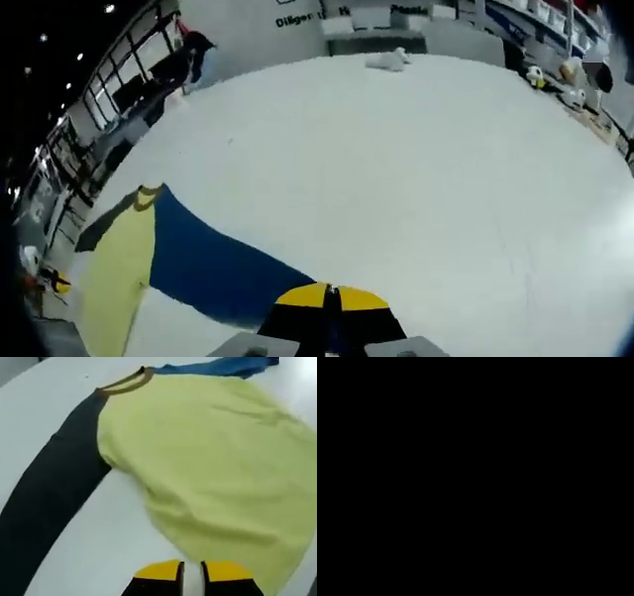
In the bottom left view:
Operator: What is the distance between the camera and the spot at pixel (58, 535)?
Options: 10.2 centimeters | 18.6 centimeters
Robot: 18.6 centimeters
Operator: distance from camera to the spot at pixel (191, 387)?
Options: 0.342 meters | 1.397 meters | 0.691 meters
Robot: 0.342 meters
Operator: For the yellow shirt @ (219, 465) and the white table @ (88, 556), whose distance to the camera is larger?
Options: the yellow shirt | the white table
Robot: the yellow shirt
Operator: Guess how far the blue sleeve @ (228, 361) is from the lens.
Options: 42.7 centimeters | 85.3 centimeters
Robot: 42.7 centimeters
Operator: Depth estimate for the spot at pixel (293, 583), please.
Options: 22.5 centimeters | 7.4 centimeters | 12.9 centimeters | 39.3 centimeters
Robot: 12.9 centimeters
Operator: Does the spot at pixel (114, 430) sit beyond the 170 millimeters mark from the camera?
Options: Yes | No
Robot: Yes
